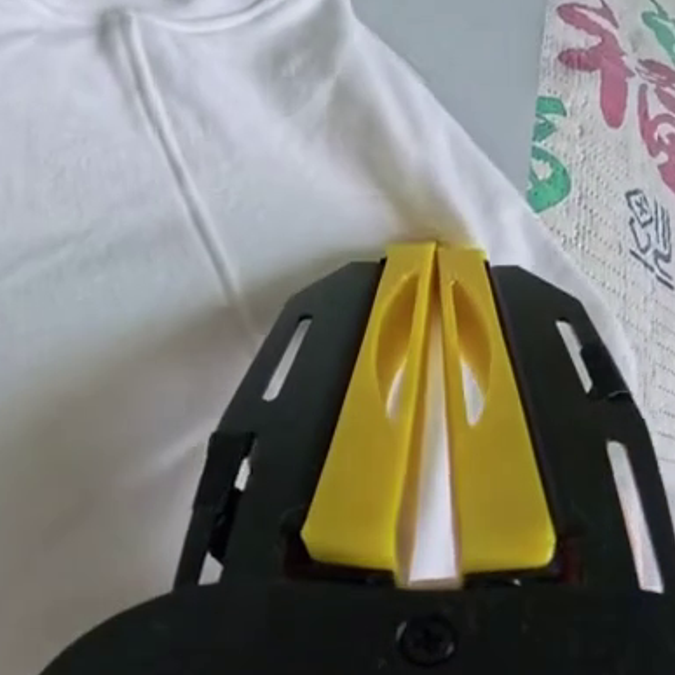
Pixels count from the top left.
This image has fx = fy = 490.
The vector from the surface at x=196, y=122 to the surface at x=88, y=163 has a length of 1.9 in.
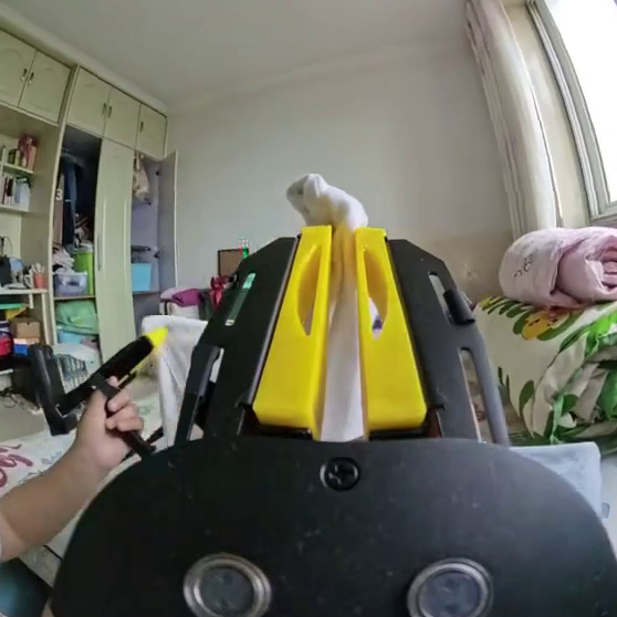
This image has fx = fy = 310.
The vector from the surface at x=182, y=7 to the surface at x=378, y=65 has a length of 88.1 in.
